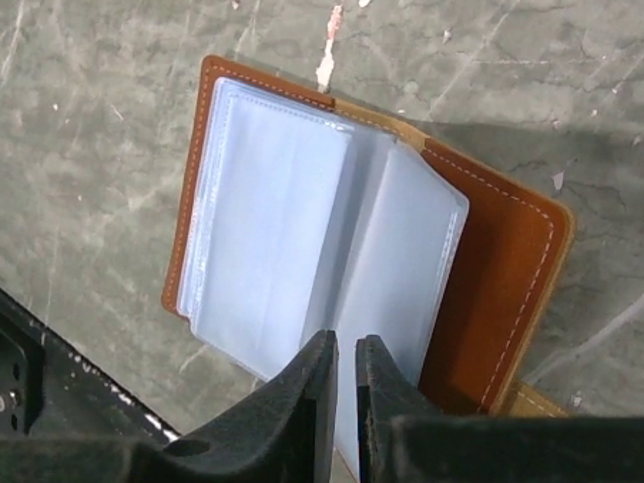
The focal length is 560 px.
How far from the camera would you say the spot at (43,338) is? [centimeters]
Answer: 31.8 cm.
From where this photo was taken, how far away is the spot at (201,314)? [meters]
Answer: 0.211 m.
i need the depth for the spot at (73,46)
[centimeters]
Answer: 26.6 cm.
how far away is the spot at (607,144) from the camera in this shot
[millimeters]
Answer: 138 mm.
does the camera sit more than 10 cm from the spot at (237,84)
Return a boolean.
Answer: True
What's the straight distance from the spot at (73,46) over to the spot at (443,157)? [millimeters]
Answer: 192 mm.
